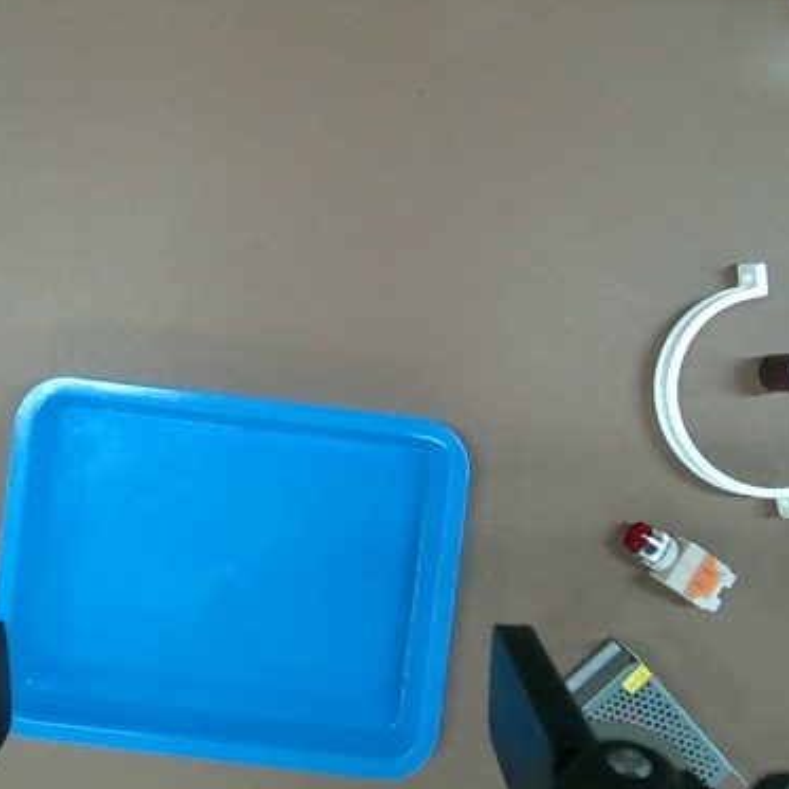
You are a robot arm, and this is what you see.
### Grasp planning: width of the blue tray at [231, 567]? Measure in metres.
0.330 metres

